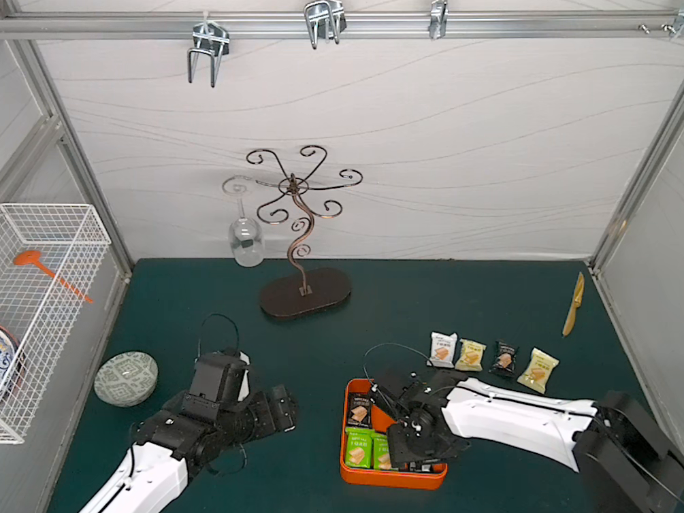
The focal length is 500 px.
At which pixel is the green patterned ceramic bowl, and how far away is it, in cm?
(125, 379), 100.2 cm
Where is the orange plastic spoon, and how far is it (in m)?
(29, 258), 0.794 m
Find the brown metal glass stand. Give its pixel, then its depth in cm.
(297, 297), 114.9 cm
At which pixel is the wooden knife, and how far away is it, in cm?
(569, 324), 111.8 cm
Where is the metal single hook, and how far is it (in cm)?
(438, 24), 79.8 cm
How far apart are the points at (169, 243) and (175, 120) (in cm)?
32.8
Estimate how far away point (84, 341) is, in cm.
111.0
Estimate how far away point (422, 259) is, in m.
1.28
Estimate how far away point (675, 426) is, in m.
1.01
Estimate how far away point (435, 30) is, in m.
0.80
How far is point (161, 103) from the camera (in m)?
0.95
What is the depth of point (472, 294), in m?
1.17
